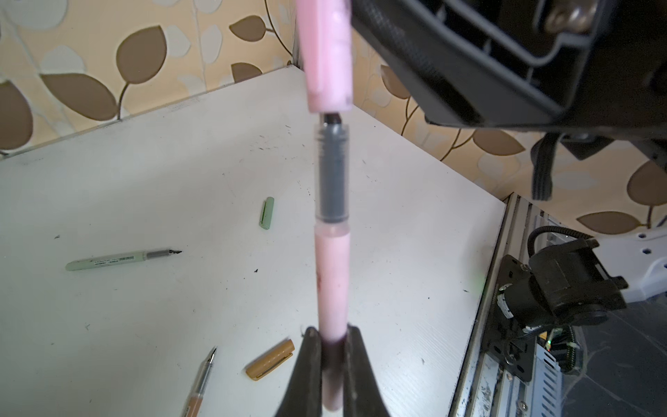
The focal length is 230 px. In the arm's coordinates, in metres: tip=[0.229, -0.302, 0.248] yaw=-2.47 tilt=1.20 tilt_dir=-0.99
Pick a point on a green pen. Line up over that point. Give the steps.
Green pen: pixel (133, 256)
Spot straight below the gripper: (333, 339)
Offset right in the image: about -0.224 m
Offset up in the image: about 0.133 m
Image right, in the arm's axes = (cos(yaw), sin(yaw)) = (cos(-2.47), sin(-2.47)) = (-0.783, -0.622)
Image up, in the arm's axes = (-sin(yaw), cos(yaw)) = (0.622, -0.783)
Move = offset right * image right + offset up * image up = -0.224 * (-0.783, -0.622) + 0.133 * (0.622, -0.783) = (0.258, 0.035) m
New position = tip + move = (0.229, -0.302) + (0.258, 0.035) = (0.487, -0.267) m
Length of the move = sqrt(0.258^2 + 0.035^2) = 0.260 m
Lined up before moving (within 0.02 m)? 0.260 >= 0.02, so no
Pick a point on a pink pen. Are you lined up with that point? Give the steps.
Pink pen: pixel (323, 16)
Spot straight below the gripper: (333, 339)
Offset right in the image: about -0.022 m
Offset up in the image: about 0.043 m
Image right, in the arm's axes = (cos(yaw), sin(yaw)) = (cos(-2.47), sin(-2.47)) = (-0.783, -0.622)
Image up, in the arm's axes = (-sin(yaw), cos(yaw)) = (0.622, -0.783)
Move = offset right * image right + offset up * image up = -0.022 * (-0.783, -0.622) + 0.043 * (0.622, -0.783) = (0.044, -0.020) m
New position = tip + move = (0.229, -0.302) + (0.044, -0.020) = (0.273, -0.322) m
Length of the move = sqrt(0.044^2 + (-0.020)^2) = 0.048 m
Lined up (within 0.02 m)? 0.048 >= 0.02, so no
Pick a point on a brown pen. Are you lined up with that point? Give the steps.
Brown pen: pixel (198, 393)
Spot straight below the gripper: (333, 339)
Offset right in the image: about -0.096 m
Offset up in the image: about 0.000 m
Image right, in the arm's axes = (cos(yaw), sin(yaw)) = (cos(-2.47), sin(-2.47)) = (-0.783, -0.622)
Image up, in the arm's axes = (-sin(yaw), cos(yaw)) = (0.622, -0.783)
Move = offset right * image right + offset up * image up = -0.096 * (-0.783, -0.622) + 0.000 * (0.622, -0.783) = (0.075, 0.060) m
New position = tip + move = (0.229, -0.302) + (0.075, 0.060) = (0.304, -0.242) m
Length of the move = sqrt(0.075^2 + 0.060^2) = 0.096 m
Lined up (within 0.02 m)? 0.096 >= 0.02, so no
